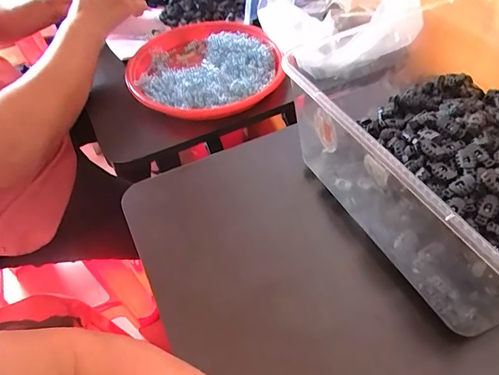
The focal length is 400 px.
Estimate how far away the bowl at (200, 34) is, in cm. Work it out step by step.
Edge pixels: (126, 84), (281, 58)
Real span ≈ 24.4 cm
Span in pixels = √((281 − 126)² + (84 − 58)²) = 157 px
Depth = focal length × real span / span in pixels = 400 × 24.4 / 157 = 62.2 cm
